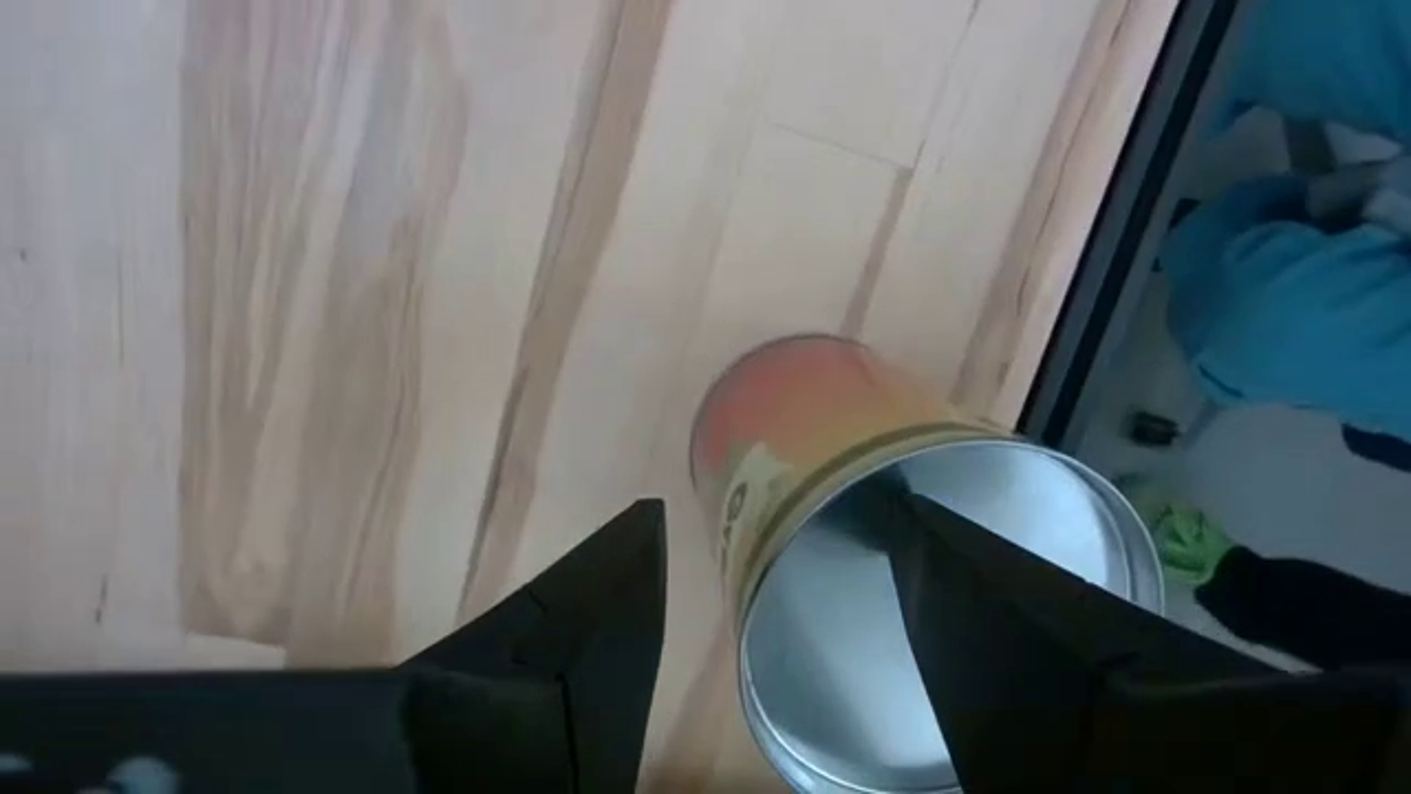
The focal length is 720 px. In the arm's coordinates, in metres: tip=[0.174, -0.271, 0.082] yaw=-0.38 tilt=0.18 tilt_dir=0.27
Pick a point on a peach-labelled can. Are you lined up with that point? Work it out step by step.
Peach-labelled can: pixel (805, 442)
Going straight down, the gripper lands at: (777, 528)
Offset right in the image ≈ 0.007 m
Offset up in the image ≈ 0.010 m
Image right, in the arm's axes = (cos(yaw), sin(yaw)) = (cos(-0.38), sin(-0.38)) = (0.929, -0.371)
Image up, in the arm's axes = (-sin(yaw), cos(yaw)) = (0.371, 0.929)
Move = offset right × image right + offset up × image up = 0.007 × (0.929, -0.371) + 0.010 × (0.371, 0.929) = (0.010, 0.007) m
Goal = tip + move = (0.174, -0.271) + (0.010, 0.007) = (0.184, -0.264) m
Length of the move = √(0.010² + 0.007²) = 0.012 m
Lined up (within 0.02 m)? 0.012 < 0.02, so yes
